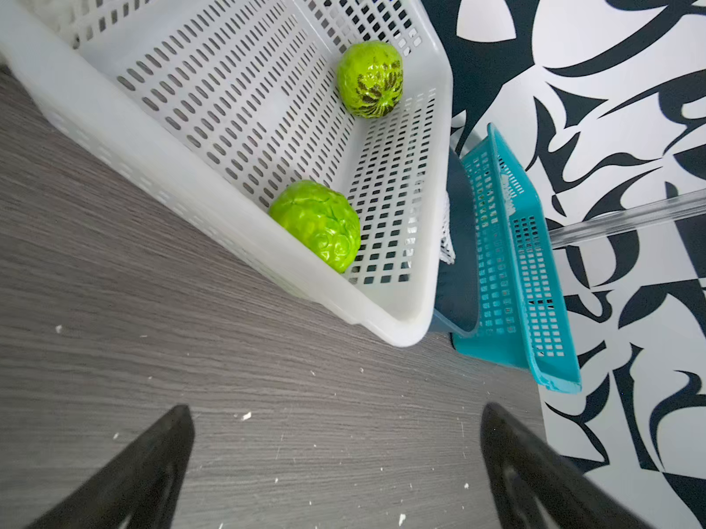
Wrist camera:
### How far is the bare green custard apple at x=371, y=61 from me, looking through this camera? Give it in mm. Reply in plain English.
In camera coordinates, the bare green custard apple at x=371, y=61 has a depth of 303 mm.

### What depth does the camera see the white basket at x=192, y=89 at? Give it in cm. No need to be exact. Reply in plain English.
From the lens, the white basket at x=192, y=89 is about 22 cm away.

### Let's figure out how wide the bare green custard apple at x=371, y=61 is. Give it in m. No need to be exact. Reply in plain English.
The real width of the bare green custard apple at x=371, y=61 is roughly 0.07 m.

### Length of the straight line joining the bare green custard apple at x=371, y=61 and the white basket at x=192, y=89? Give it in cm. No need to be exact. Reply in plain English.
Going straight from the bare green custard apple at x=371, y=61 to the white basket at x=192, y=89 covers 18 cm.

